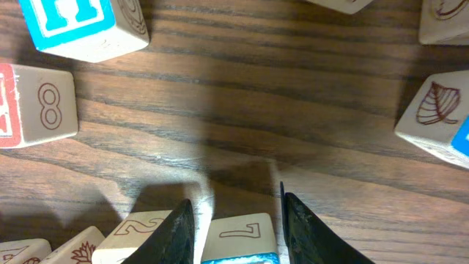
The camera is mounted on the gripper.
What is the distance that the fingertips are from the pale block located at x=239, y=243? ~0.4 inches
